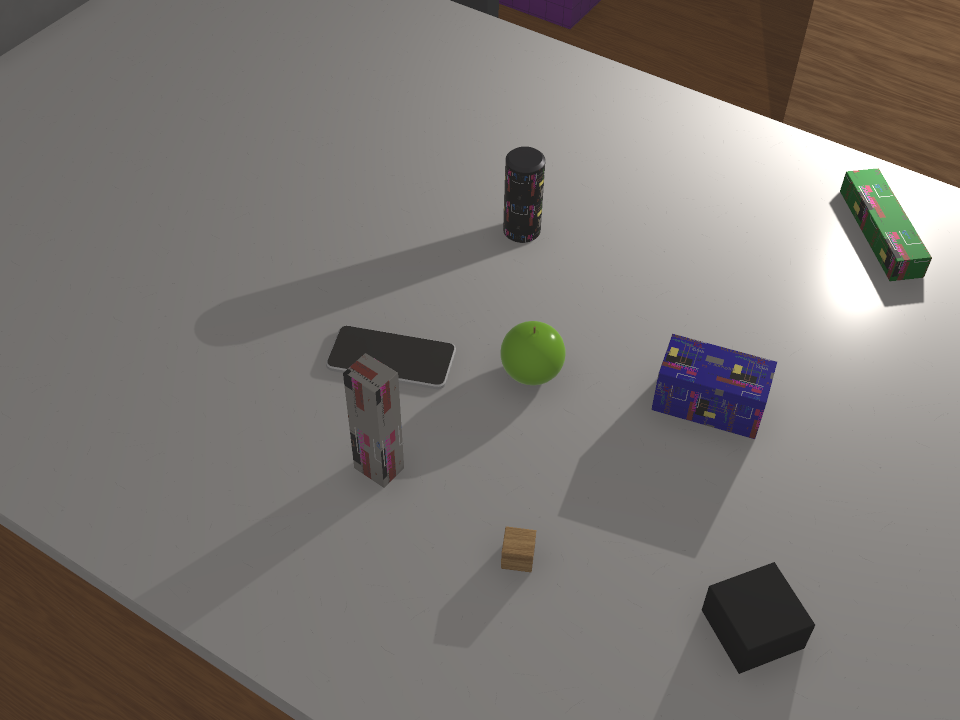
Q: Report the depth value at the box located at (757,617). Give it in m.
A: 1.19 m
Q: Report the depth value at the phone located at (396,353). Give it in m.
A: 1.48 m
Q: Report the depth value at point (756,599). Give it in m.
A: 1.21 m
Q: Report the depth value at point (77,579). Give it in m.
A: 2.27 m
